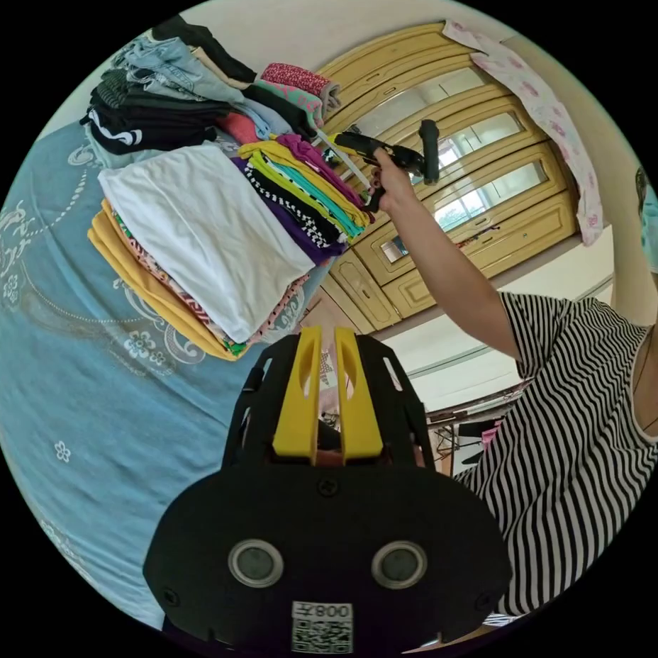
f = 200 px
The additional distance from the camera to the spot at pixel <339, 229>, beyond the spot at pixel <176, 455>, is 361 mm.
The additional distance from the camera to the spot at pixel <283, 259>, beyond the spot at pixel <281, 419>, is 391 mm.
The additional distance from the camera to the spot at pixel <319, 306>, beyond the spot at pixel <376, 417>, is 1847 mm.
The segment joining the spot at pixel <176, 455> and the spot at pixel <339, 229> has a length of 626 mm.
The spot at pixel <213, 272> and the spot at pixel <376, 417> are 303 mm apart.
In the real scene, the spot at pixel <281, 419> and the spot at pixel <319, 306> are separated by 1867 mm, point to point.
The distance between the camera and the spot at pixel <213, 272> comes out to 270 mm.
